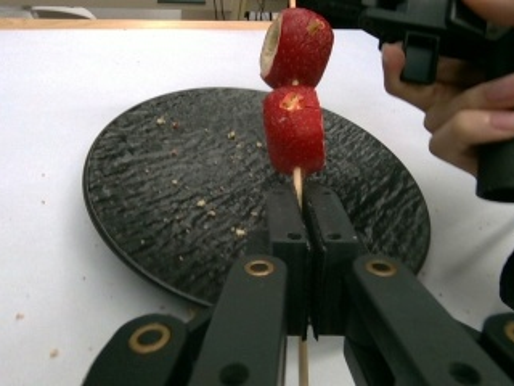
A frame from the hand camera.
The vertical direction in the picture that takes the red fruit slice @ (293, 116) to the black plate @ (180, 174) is down.
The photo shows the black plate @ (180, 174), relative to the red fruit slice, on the left.
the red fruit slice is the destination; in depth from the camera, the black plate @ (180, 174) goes closer
